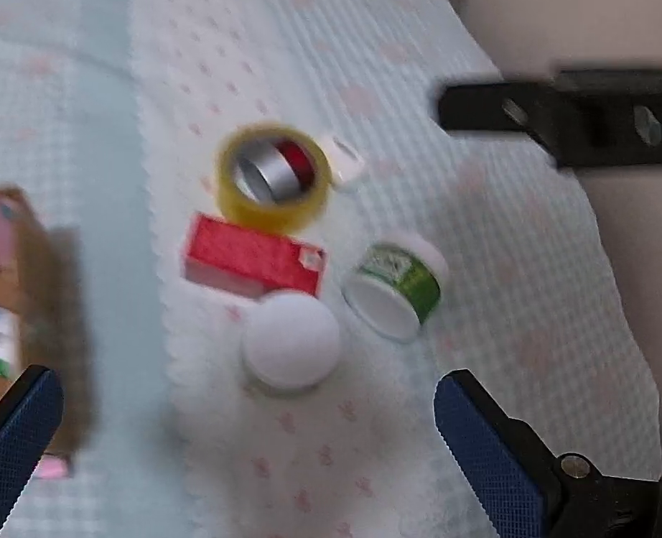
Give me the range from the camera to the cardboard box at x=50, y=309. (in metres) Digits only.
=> 0.292
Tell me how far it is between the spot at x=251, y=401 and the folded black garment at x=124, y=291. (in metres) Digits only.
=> Can't see any folded black garment
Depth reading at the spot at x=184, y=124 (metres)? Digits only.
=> 0.424
